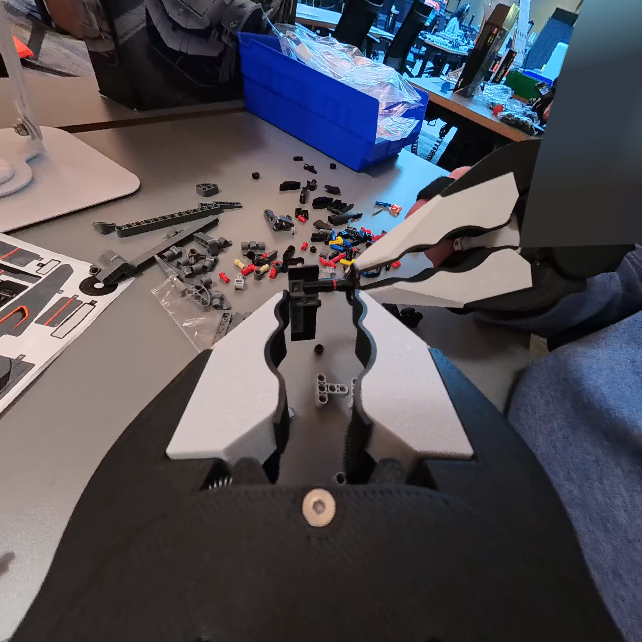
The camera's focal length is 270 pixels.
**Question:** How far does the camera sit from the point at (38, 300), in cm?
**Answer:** 19.3

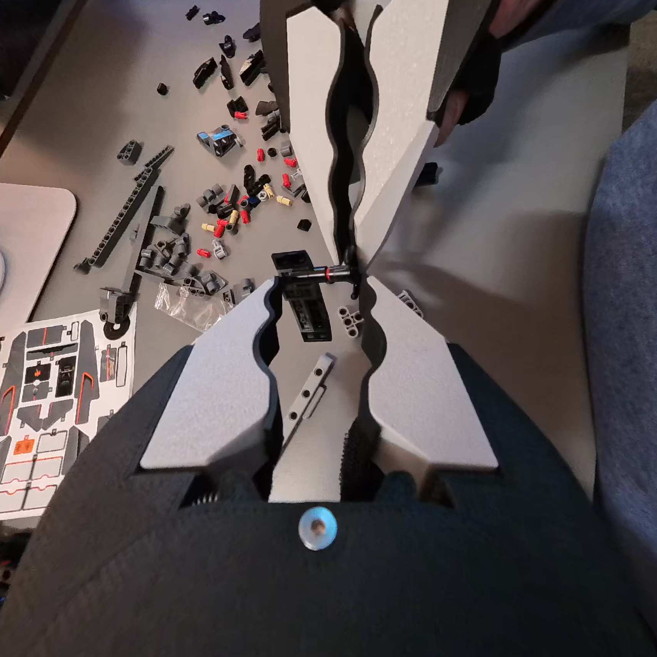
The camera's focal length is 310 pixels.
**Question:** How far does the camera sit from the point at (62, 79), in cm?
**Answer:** 34.1

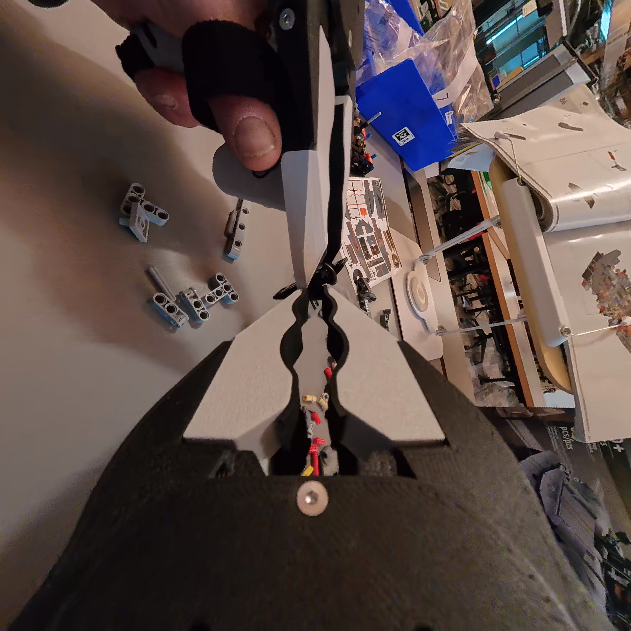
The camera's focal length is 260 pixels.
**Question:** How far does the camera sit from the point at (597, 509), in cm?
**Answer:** 37.6

